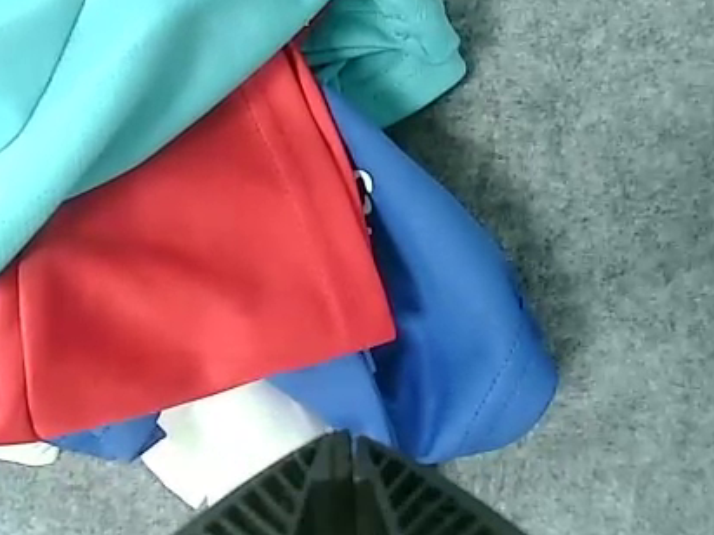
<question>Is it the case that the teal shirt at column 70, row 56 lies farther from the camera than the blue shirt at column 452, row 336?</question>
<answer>Nope</answer>
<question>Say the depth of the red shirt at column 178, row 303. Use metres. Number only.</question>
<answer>0.213</answer>
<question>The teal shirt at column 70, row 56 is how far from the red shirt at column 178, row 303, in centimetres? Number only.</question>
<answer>6.6</answer>
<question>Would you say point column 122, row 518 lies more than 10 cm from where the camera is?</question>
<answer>Yep</answer>
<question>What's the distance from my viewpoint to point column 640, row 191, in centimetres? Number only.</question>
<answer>26.3</answer>
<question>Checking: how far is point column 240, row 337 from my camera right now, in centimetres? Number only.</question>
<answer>21.7</answer>
